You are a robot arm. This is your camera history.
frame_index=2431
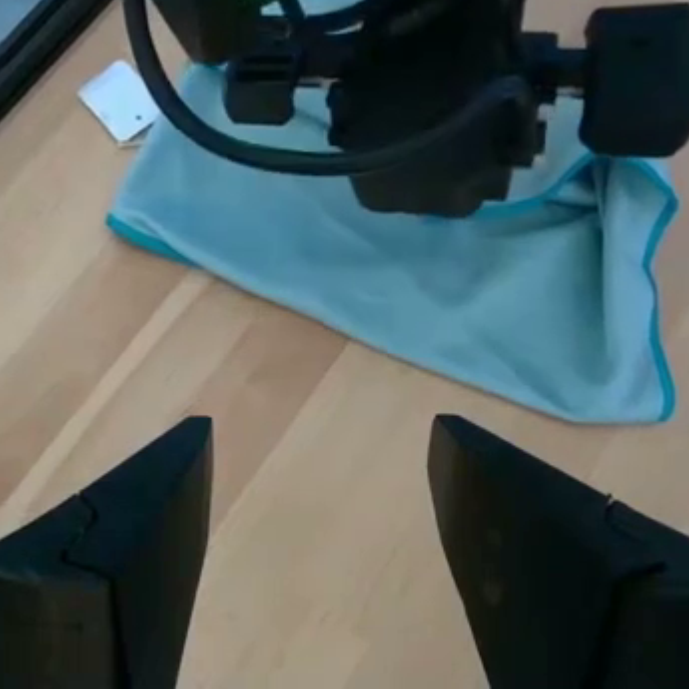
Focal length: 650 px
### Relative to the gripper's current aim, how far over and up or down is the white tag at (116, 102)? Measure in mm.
left 97 millimetres / up 55 millimetres

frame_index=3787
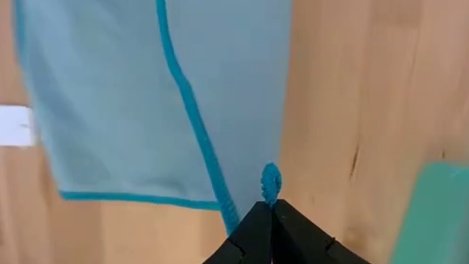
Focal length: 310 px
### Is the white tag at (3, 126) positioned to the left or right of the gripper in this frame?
left

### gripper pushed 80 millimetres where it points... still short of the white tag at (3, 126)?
yes

